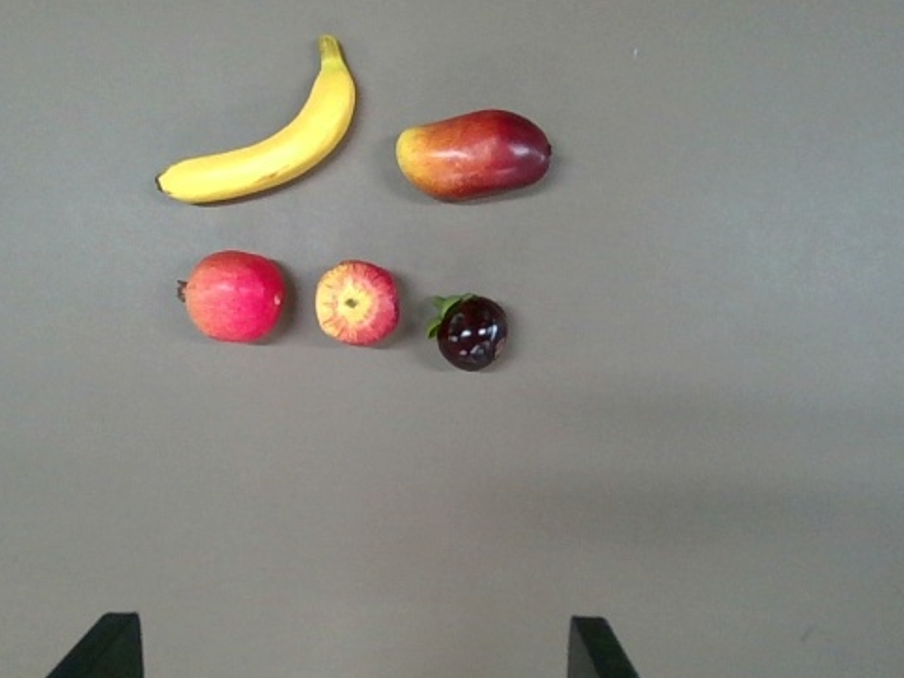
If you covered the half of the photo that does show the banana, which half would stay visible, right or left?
right

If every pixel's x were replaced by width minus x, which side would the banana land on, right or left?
right

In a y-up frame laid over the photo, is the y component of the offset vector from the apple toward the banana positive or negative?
positive

